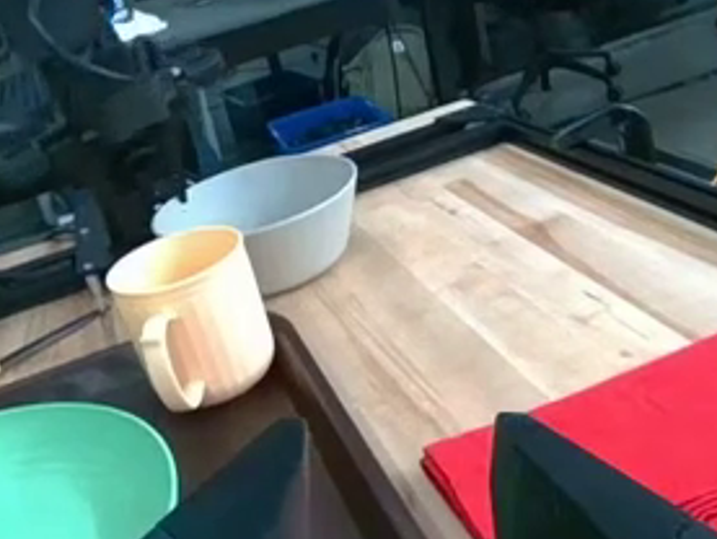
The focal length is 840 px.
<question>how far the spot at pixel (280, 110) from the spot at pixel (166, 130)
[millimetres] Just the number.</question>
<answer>2992</answer>
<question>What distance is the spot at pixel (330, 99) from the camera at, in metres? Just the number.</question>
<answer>3.519</answer>
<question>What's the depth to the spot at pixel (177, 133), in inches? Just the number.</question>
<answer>23.8</answer>
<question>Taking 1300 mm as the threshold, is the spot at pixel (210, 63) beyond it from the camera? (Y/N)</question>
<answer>N</answer>
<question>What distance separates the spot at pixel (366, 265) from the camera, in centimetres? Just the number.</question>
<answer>65.4</answer>
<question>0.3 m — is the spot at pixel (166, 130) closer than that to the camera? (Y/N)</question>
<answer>N</answer>
